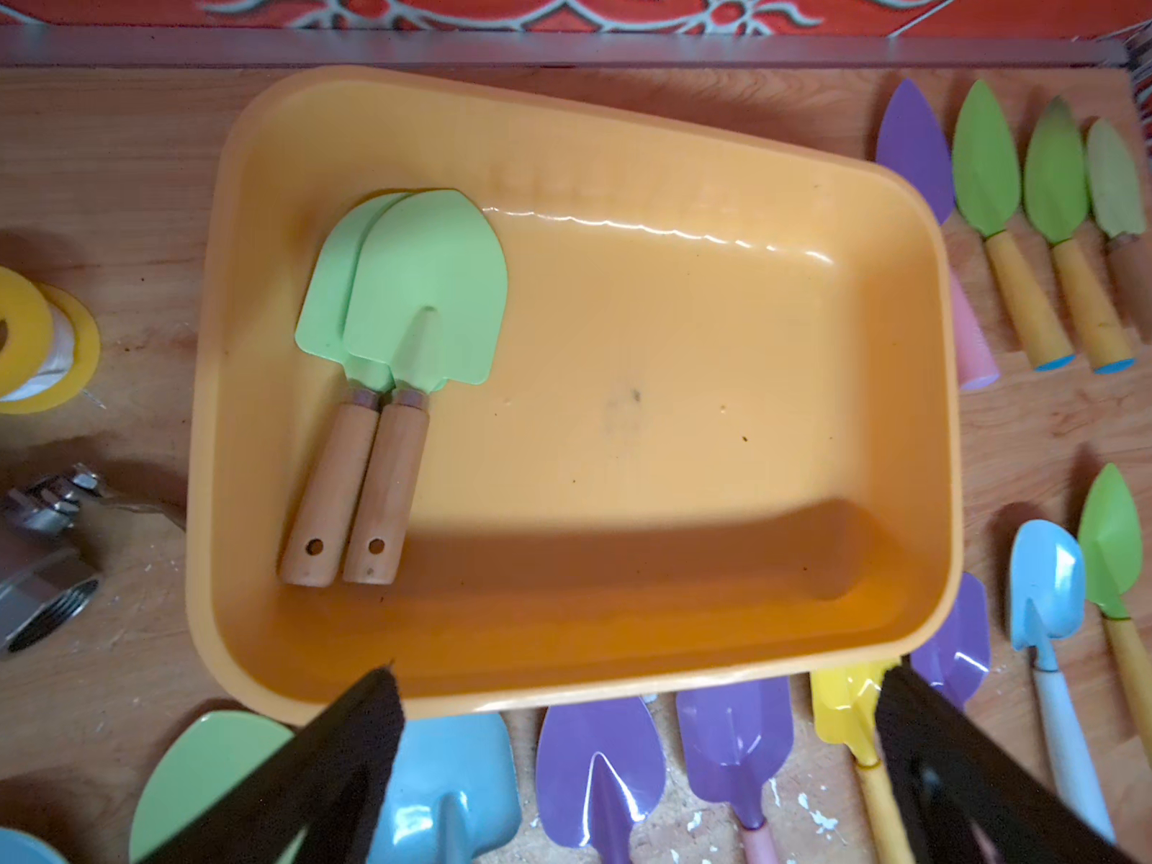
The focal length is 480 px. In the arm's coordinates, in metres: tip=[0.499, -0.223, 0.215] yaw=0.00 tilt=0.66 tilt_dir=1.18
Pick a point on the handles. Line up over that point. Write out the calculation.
Handles: at (384, 487)
Spot straight below the gripper: (541, 560)
Offset right in the image ≈ -0.076 m
Offset up in the image ≈ 0.038 m
Image right, in the arm's axes = (cos(yaw), sin(yaw)) = (cos(0.00), sin(0.00)) = (1.000, 0.000)
Image up, in the arm's axes = (-sin(yaw), cos(yaw)) = (0.000, 1.000)
Move = offset right · image right + offset up · image up = -0.076 · (1.000, 0.000) + 0.038 · (0.000, 1.000) = (-0.076, 0.038) m
Target = tip + move = (0.499, -0.223) + (-0.076, 0.038) = (0.423, -0.185) m
Length of the move = √((-0.076)² + 0.038²) = 0.085 m
Lined up before moving (within 0.02 m)? 0.085 ≥ 0.02, so no
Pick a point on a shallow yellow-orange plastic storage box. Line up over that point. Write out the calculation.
Shallow yellow-orange plastic storage box: at (683, 418)
Spot straight below the gripper: (541, 560)
Offset right in the image ≈ 0.085 m
Offset up in the image ≈ 0.077 m
Image right, in the arm's axes = (cos(yaw), sin(yaw)) = (cos(0.00), sin(0.00)) = (1.000, 0.000)
Image up, in the arm's axes = (-sin(yaw), cos(yaw)) = (0.000, 1.000)
Move = offset right · image right + offset up · image up = 0.085 · (1.000, 0.000) + 0.077 · (0.000, 1.000) = (0.085, 0.077) m
Target = tip + move = (0.499, -0.223) + (0.085, 0.077) = (0.584, -0.146) m
Length of the move = √(0.085² + 0.077²) = 0.115 m
Lined up before moving (within 0.02 m)? 0.115 ≥ 0.02, so no
